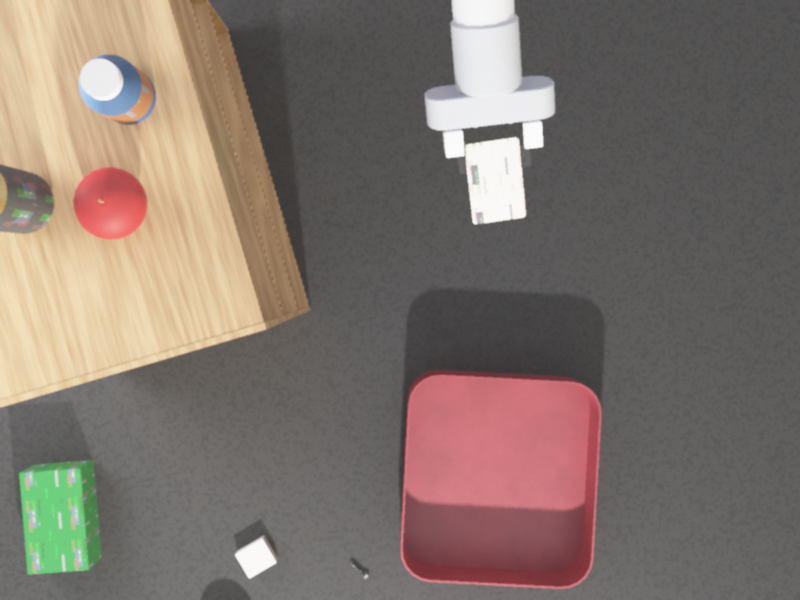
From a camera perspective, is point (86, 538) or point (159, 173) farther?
point (86, 538)

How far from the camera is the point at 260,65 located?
5.137 feet

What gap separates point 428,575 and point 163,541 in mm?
348

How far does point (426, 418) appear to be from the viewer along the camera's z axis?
5.162 ft

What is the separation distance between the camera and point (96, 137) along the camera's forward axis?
1.040m

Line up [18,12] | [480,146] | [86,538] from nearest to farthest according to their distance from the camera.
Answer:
[18,12], [480,146], [86,538]

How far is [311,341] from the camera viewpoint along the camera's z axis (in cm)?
157.4

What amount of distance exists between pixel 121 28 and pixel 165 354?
0.920ft

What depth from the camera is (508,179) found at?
122.4 cm

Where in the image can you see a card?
(495, 180)

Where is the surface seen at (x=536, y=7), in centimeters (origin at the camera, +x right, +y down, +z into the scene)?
(17.5, -37.6, 156.5)

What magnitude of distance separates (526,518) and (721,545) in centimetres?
25.6

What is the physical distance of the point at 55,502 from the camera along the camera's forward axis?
151.3cm

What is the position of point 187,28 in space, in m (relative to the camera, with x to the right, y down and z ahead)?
(-0.211, -0.270, 1.211)

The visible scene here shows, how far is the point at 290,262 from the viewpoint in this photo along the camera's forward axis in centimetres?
156.6

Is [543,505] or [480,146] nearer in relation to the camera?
[480,146]

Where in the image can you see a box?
(60, 517)

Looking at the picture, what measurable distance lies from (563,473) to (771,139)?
1.663 feet

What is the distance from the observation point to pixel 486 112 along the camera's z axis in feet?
3.834
